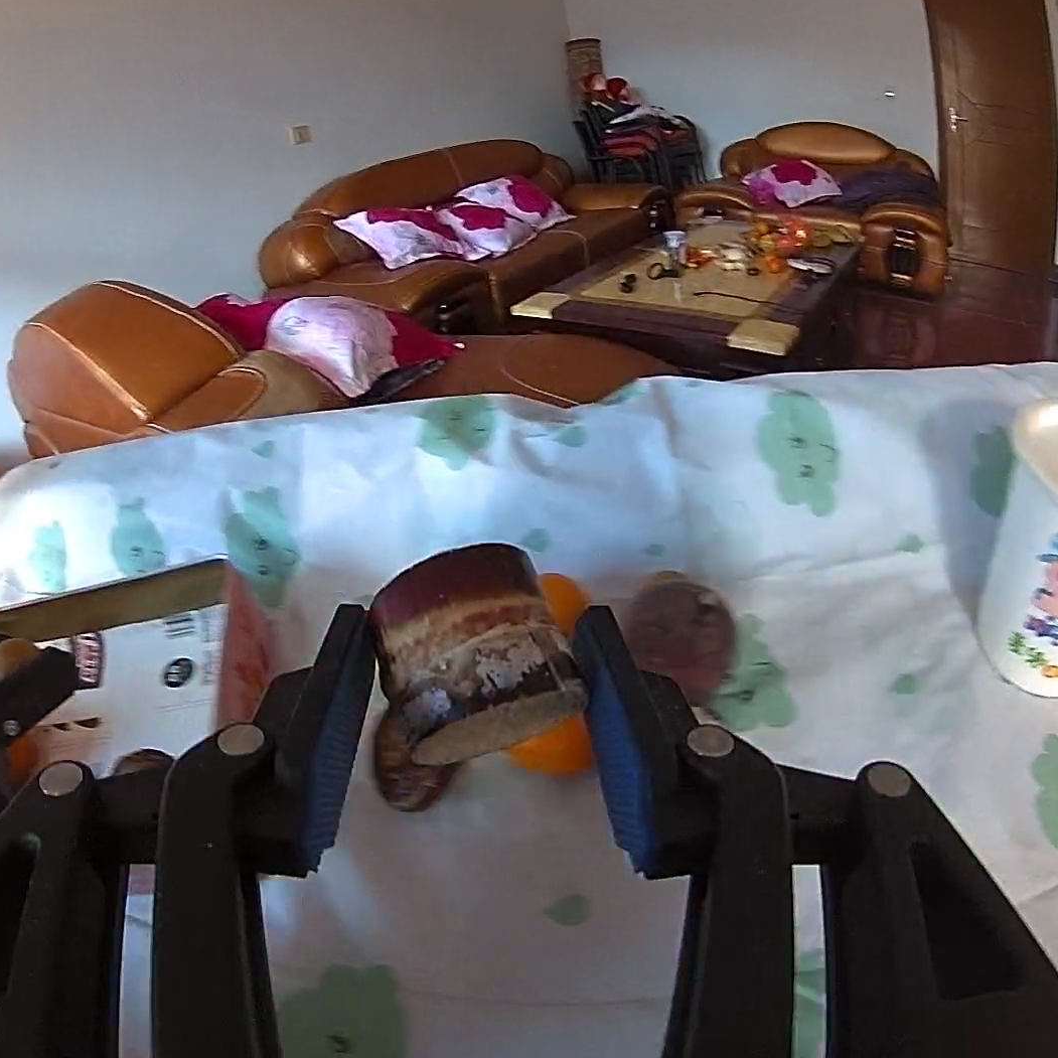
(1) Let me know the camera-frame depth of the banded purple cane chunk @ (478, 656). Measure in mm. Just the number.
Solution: 106
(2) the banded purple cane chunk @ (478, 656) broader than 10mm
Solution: yes
